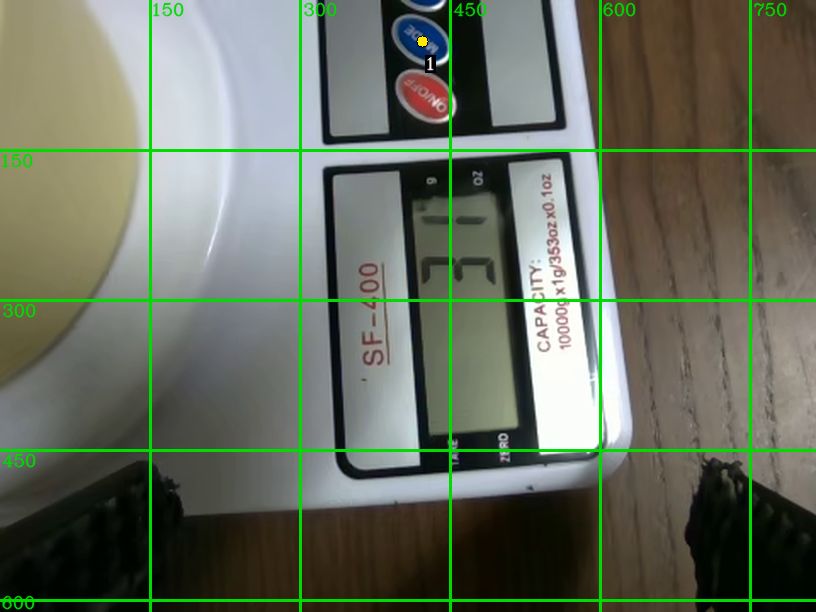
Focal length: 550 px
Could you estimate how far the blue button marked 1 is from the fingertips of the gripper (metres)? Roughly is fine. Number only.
0.10
